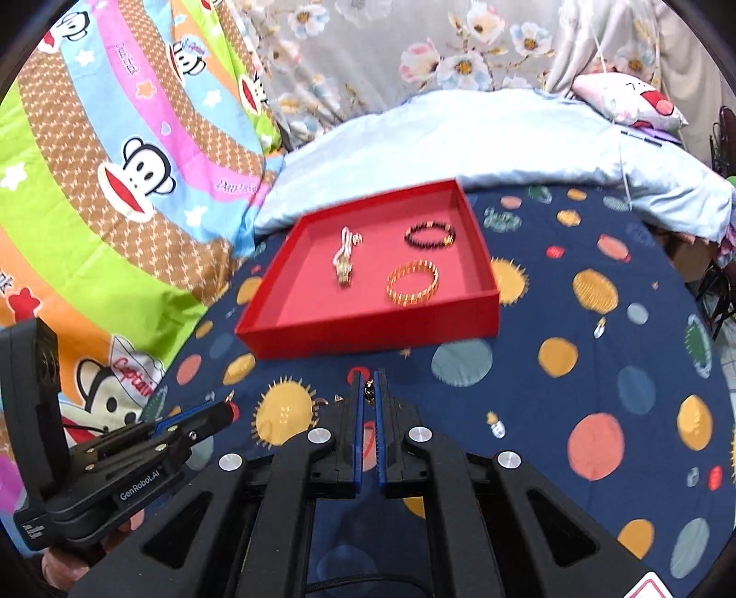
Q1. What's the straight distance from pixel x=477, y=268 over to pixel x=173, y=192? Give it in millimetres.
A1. roughly 624mm

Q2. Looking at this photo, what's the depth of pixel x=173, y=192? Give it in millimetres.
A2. roughly 485mm

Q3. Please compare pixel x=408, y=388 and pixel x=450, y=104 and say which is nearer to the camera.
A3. pixel x=408, y=388

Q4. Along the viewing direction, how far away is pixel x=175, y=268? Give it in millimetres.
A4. roughly 423mm

